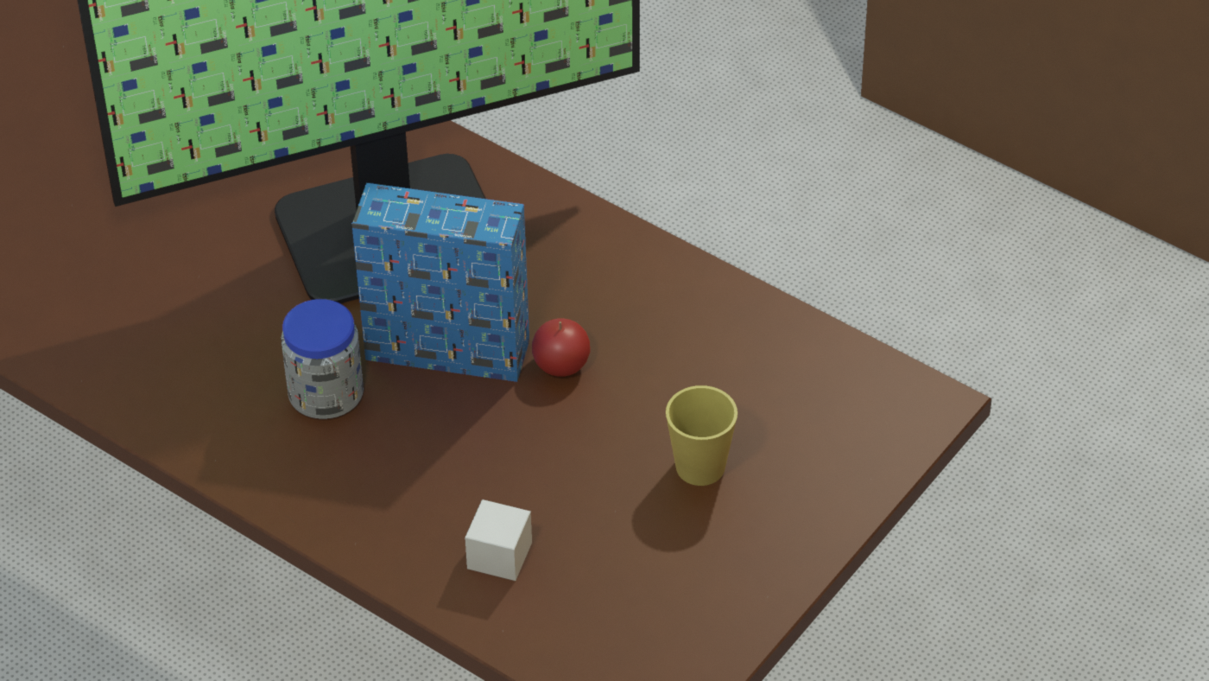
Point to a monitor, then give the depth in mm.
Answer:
(327,94), 3177 mm

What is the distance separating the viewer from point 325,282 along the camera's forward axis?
329.2 centimetres

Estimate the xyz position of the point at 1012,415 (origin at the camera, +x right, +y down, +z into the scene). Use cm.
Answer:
(53.5, 9.8, 410.3)

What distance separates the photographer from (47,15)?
359.4 cm

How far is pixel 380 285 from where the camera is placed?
123.63 inches

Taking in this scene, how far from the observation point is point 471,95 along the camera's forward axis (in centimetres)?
324.9

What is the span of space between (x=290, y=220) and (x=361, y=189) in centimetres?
9.9

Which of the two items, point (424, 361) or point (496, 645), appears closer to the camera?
point (496, 645)

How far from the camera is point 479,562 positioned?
303.0cm

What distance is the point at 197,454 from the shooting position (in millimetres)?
3147

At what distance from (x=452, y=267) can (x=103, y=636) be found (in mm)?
1008

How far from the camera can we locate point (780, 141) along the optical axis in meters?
4.454

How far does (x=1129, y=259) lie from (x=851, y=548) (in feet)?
4.460

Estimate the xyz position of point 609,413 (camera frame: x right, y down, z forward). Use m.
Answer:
(0.005, 0.074, 3.178)

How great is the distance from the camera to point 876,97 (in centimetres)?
449.0

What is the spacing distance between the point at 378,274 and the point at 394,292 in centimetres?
2.8

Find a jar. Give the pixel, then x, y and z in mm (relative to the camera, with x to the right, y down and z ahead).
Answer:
(322, 359), at (-280, 18, 3110)

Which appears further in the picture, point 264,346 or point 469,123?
point 469,123
